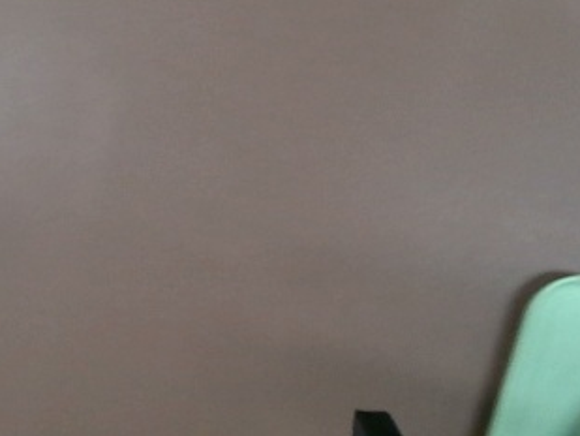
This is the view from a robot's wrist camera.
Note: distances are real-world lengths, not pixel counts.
<question>Say how far the spot at (573,414) is from the spot at (573,256).</question>
<answer>About 105mm</answer>
<question>Tell me the distance from the camera to the spot at (258,327).</question>
<answer>About 497mm</answer>
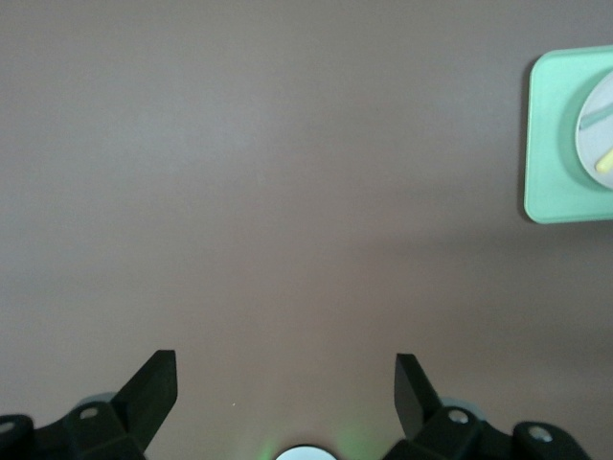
<question>Say how far the spot at (171,422) is from the spot at (554,136).</question>
<answer>About 857mm</answer>
<question>Tell me the distance from the camera to the spot at (556,375).</question>
<answer>About 681mm</answer>
